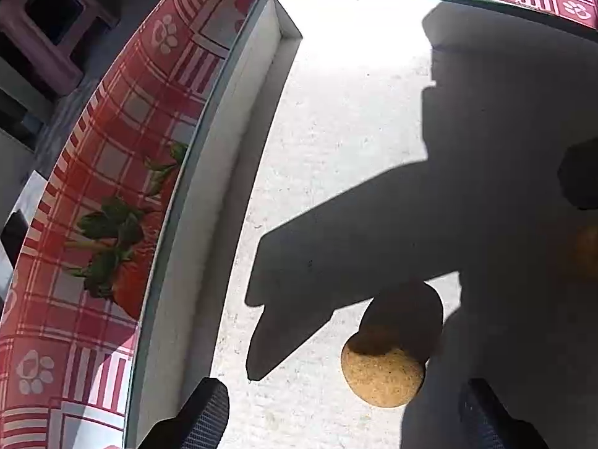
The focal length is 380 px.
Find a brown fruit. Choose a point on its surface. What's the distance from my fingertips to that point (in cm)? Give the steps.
Where the fingertips would meet: pixel (342, 381), depth: about 13.1 cm
Brown fruit: pixel (383, 376), depth: about 11.5 cm
Forward = object depth - fingertip depth = 11.5 - 13.1 = -1.6 cm
Right of the fingertips: about 1.2 cm
Down from the fingertips: about -0.6 cm
Straight-line distance = sqrt(forward^2 + right^2 + down^2) = sqrt((-1.6)^2 + 1.2^2 + (-0.6)^2) = 2.1 cm
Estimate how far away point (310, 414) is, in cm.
13.0
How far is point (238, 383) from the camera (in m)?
0.134
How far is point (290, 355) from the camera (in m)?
0.135
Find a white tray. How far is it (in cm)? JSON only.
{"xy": [240, 120], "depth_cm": 14.9}
